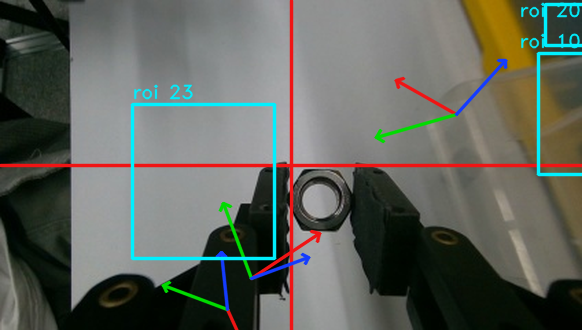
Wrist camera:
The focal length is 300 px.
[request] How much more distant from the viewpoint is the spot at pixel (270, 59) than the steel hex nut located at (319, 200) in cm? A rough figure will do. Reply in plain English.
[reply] Just about 3 cm.
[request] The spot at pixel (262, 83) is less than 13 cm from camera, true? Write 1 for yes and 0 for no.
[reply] 0
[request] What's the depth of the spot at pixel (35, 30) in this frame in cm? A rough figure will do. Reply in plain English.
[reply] I'd estimate 108 cm.
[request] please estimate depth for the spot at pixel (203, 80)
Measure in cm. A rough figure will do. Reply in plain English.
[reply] I'd say 23 cm.
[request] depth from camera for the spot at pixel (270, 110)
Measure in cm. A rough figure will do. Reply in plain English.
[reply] It's roughly 21 cm from the lens.
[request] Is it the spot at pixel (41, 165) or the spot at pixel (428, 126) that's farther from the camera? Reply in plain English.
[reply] I'd go with the spot at pixel (41, 165).
